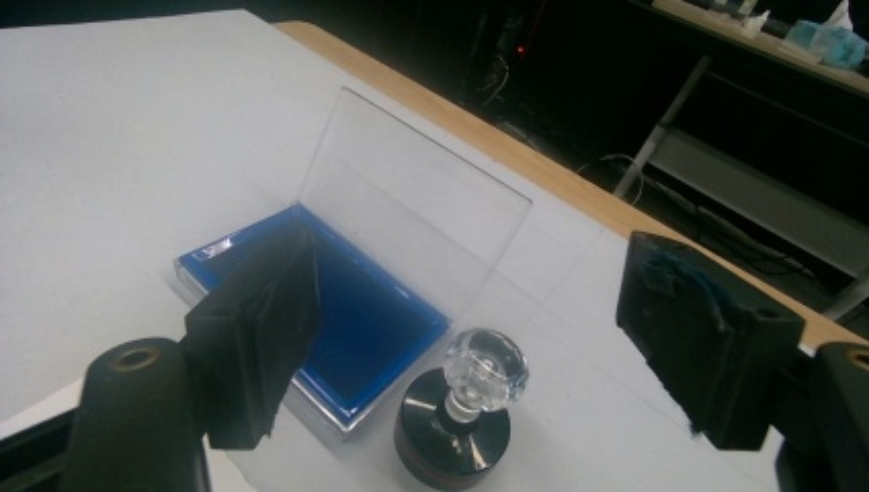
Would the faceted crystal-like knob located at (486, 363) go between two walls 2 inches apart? Yes.
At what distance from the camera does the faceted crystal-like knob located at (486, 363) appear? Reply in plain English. The camera is 6.9 inches from the faceted crystal-like knob located at (486, 363).
